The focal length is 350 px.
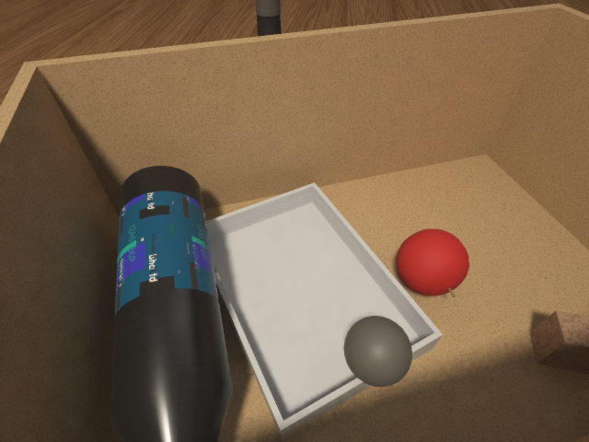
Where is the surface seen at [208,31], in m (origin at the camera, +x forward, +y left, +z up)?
(0.955, 0.235, 0.517)

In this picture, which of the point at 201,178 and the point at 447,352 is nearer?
the point at 447,352

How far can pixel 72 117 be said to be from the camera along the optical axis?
35.7 cm

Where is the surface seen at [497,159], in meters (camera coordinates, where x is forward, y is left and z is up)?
(0.562, -0.326, 0.098)

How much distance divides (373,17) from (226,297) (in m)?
0.992

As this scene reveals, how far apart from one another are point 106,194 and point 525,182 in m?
0.582

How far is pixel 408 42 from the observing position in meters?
0.400

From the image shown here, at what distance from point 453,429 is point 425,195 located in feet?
1.005

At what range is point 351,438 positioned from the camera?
1.011ft

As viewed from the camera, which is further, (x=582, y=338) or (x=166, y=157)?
(x=166, y=157)

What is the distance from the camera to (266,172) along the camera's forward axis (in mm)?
481

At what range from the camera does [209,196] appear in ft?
1.585

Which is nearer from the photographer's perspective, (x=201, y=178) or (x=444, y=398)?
(x=444, y=398)

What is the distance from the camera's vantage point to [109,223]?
1.391 ft

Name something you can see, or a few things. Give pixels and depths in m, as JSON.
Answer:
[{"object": "ball", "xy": [377, 351], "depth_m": 0.272}, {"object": "tray", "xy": [305, 300], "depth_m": 0.396}]

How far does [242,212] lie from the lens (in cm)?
44.8

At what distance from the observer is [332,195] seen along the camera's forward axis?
516 mm

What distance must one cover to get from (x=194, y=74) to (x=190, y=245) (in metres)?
0.178
